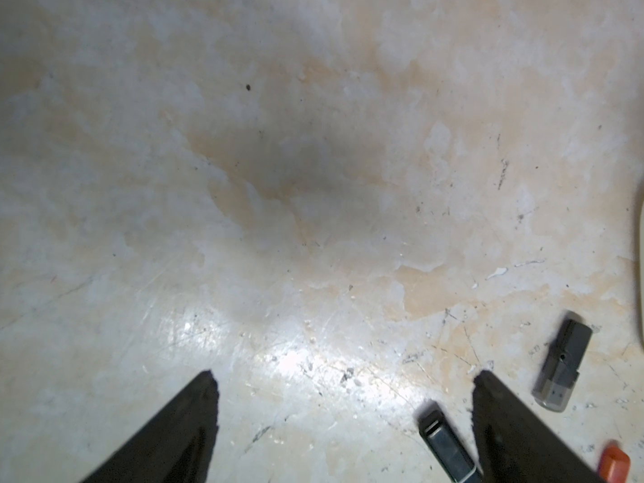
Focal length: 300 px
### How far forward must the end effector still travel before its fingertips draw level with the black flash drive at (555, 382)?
approx. 0.059 metres

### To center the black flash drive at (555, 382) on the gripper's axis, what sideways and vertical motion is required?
right by 0.122 metres, down by 0.083 metres

